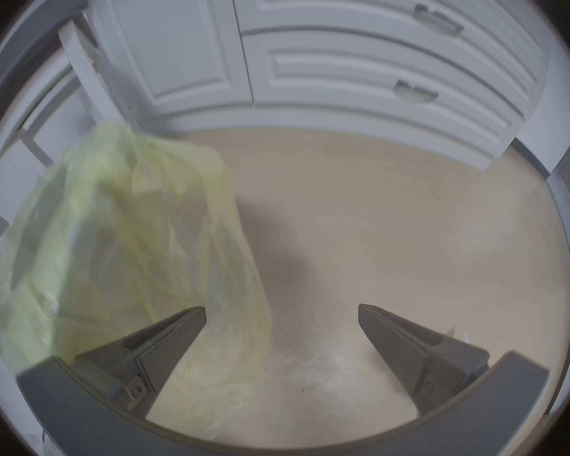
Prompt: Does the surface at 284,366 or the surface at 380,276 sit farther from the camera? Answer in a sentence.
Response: The surface at 380,276 is further away.

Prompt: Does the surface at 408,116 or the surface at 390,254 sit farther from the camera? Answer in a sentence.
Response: The surface at 408,116 is further away.

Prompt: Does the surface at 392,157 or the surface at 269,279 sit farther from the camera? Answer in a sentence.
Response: The surface at 392,157 is further away.

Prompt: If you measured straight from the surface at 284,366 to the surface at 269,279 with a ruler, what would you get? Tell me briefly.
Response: roughly 13.4 centimetres

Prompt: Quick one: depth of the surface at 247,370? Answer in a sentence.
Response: It's roughly 18.6 centimetres from the lens.

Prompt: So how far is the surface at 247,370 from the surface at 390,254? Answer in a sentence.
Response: They're about 29.0 centimetres apart.

